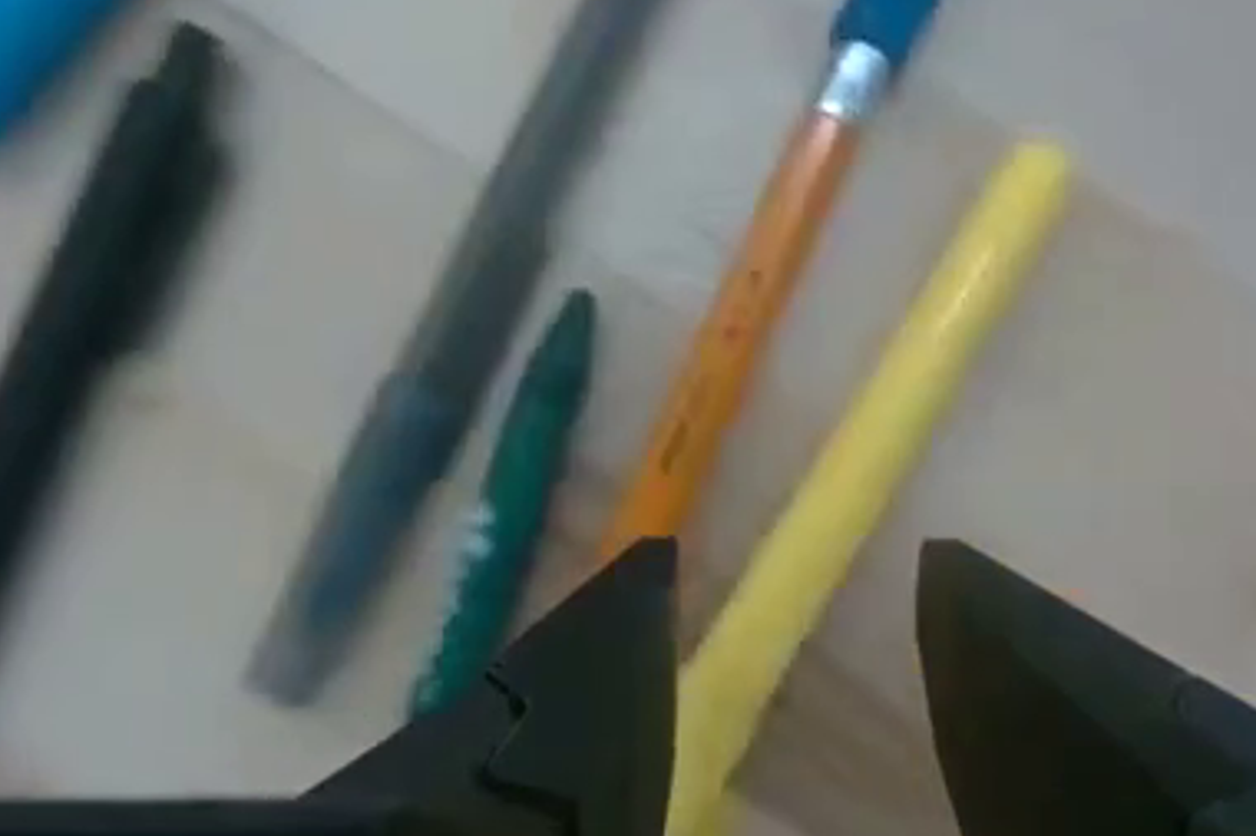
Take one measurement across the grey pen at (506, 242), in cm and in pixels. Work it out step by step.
Real size ≈ 1.1 cm
Edge pixels: (468, 223), (545, 261)
Size in the image = sqrt((545 - 468)^2 + (261 - 223)^2) = 86 px
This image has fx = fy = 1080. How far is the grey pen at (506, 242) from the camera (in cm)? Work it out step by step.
Depth = focal length * real size / size in the image = 1080 * 1.1 / 86 = 13.8 cm
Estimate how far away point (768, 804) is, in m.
0.129
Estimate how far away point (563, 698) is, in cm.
7.0
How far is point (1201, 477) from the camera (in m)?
0.131
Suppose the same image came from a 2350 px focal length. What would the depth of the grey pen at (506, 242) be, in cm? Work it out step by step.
Depth = focal length * real size / size in the image = 2350 * 1.1 / 86 = 30.1 cm
